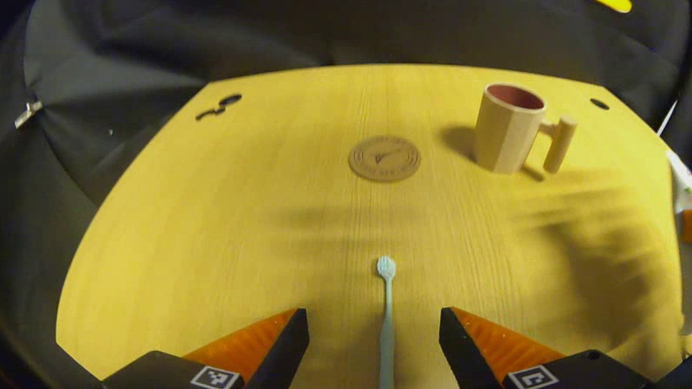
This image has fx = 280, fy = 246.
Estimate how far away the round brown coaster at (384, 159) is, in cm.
36.6
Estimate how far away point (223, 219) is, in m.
0.286
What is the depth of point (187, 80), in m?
0.548
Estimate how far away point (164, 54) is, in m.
0.445
